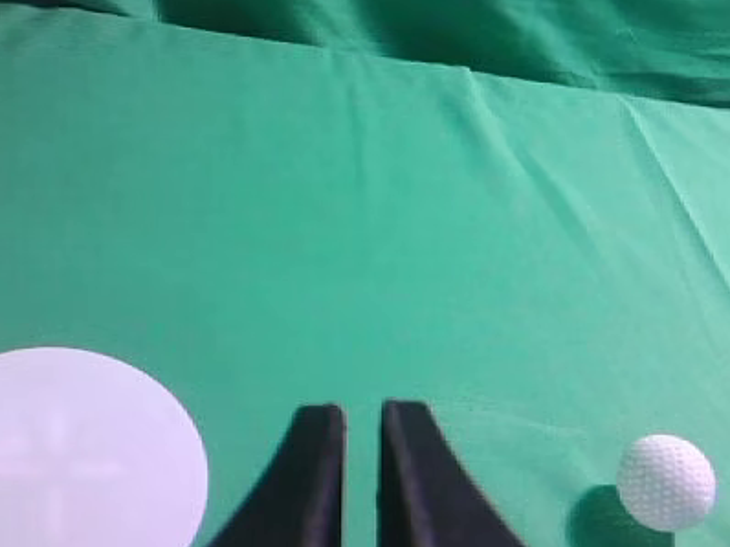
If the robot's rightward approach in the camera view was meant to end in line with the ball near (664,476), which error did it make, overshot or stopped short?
stopped short
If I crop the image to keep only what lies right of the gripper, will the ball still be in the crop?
yes
